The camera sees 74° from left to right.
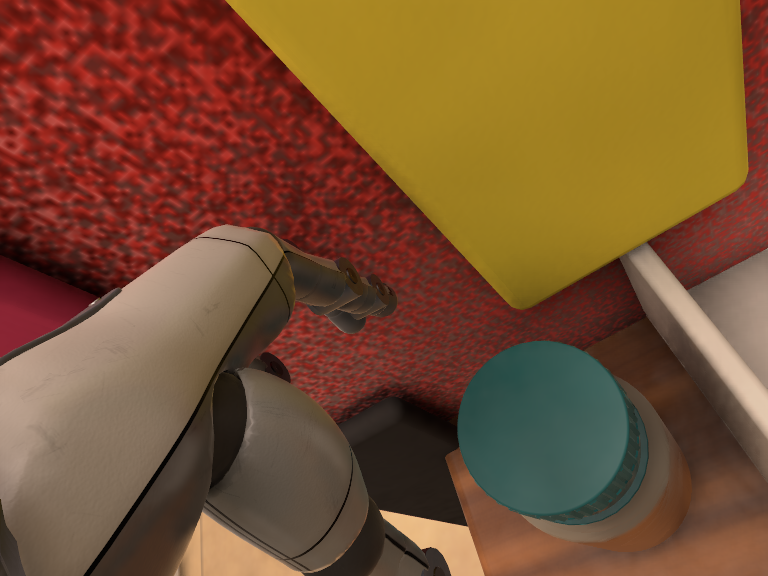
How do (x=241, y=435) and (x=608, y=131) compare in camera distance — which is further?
(x=608, y=131)

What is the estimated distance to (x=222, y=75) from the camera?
167 millimetres

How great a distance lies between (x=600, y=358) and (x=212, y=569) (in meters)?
1.437

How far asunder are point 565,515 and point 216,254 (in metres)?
0.181

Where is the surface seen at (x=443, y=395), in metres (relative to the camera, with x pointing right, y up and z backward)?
(0.045, -0.082, -0.388)

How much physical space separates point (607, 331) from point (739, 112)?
200 millimetres

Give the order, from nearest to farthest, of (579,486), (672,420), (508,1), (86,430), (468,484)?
(86,430), (508,1), (579,486), (672,420), (468,484)

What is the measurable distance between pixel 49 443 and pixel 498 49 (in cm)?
15.2

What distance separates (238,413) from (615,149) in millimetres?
178

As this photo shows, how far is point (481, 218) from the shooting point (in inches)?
8.35

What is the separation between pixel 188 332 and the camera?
94 millimetres

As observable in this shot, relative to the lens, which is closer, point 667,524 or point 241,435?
point 241,435

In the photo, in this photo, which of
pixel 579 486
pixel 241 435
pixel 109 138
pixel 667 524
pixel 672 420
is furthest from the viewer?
pixel 672 420

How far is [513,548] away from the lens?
14.03 inches

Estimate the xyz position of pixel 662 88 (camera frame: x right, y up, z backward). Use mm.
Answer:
(101, 72, -184)

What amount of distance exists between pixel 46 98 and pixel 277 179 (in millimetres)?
78

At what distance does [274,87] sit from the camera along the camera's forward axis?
0.174 m

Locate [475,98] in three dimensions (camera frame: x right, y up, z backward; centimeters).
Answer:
(3.0, 6.2, -16.8)

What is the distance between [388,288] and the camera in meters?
0.221

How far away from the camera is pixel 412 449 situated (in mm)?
387

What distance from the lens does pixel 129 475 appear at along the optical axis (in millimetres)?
71

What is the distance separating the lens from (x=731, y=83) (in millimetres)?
191

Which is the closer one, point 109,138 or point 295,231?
point 109,138
